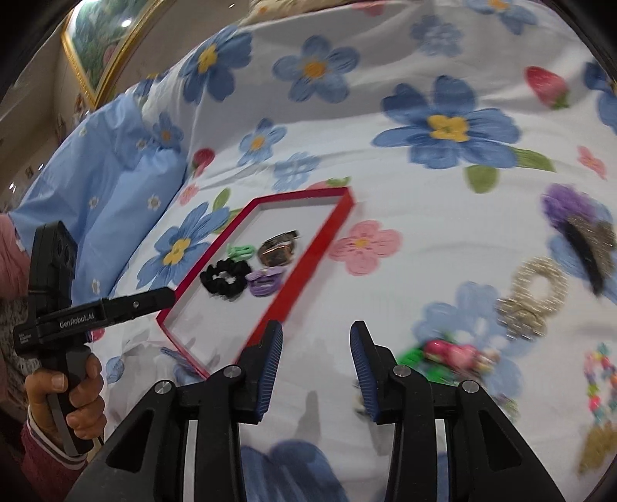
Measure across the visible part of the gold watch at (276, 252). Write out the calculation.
True size ≈ 5.0 cm
Endpoints: (259, 260), (295, 244)
Apparent size = √((295 − 259)² + (260 − 244)²) = 39 px
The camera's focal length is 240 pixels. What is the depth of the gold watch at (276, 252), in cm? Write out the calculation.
Distance from the camera = focal length × true size / apparent size = 240 × 5.0 / 39 = 30.8 cm
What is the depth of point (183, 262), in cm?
42.3
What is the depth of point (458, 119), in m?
0.318
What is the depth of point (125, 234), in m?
0.541
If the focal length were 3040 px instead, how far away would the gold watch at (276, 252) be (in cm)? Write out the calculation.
Distance from the camera = focal length × true size / apparent size = 3040 × 5.0 / 39 = 389.7 cm
